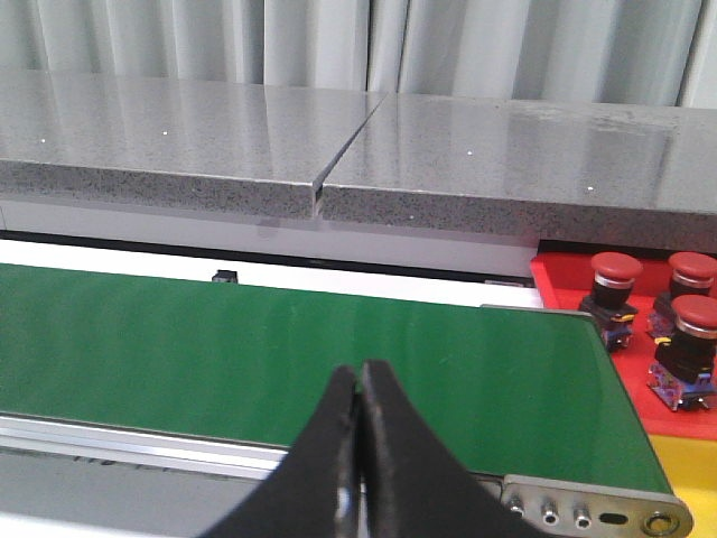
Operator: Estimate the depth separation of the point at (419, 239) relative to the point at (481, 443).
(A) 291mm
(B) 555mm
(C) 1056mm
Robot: A
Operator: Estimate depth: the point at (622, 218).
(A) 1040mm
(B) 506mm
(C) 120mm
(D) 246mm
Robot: B
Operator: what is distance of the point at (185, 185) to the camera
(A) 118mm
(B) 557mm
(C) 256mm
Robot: B
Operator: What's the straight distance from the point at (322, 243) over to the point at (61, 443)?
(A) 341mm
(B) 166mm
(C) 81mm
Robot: A
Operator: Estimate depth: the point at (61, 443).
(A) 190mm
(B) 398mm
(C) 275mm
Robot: C
